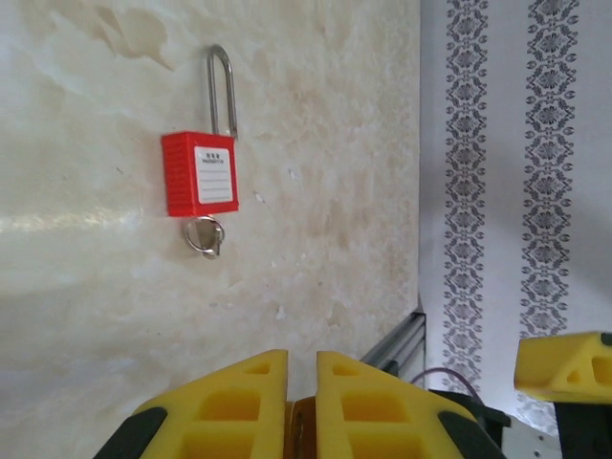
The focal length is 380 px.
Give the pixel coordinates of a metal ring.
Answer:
(206,236)

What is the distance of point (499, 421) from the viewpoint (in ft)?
1.318

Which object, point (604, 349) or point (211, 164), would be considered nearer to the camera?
point (604, 349)

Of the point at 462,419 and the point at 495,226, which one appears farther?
the point at 495,226

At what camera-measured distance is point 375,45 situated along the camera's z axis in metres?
0.480

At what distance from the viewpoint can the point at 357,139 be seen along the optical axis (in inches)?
17.25

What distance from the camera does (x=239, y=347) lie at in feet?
0.869

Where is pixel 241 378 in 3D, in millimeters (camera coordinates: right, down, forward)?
(-12, 29, 75)

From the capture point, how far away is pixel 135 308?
0.632ft

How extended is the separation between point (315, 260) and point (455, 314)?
49.3 centimetres

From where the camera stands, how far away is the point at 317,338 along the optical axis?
0.367 metres

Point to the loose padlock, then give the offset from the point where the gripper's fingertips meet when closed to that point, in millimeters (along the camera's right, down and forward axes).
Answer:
[198,173], offset (-55, -66, 107)

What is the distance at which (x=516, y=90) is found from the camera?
0.656m

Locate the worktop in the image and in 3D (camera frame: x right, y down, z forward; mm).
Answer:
(87,316), at (-98, 38, 172)

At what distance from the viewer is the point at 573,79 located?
2.014 feet

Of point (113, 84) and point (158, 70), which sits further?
point (158, 70)

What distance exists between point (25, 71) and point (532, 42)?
755 millimetres

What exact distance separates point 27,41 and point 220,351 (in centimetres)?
19.2

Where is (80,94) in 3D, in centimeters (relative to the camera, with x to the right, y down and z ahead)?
(-9.8, -6.2, 16.6)

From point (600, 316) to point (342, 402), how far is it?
743 mm
